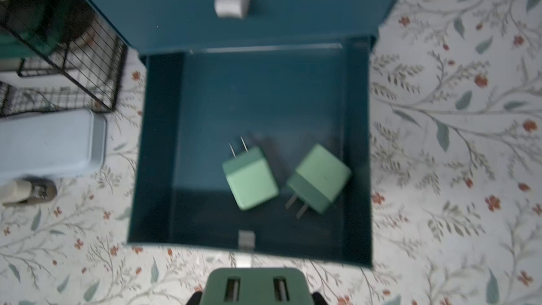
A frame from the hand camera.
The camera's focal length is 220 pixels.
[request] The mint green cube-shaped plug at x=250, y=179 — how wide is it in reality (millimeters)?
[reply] 39 mm
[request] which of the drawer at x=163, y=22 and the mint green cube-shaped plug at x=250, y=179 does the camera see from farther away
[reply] the mint green cube-shaped plug
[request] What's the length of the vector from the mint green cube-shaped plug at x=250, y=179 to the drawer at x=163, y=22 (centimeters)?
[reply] 12.4 cm
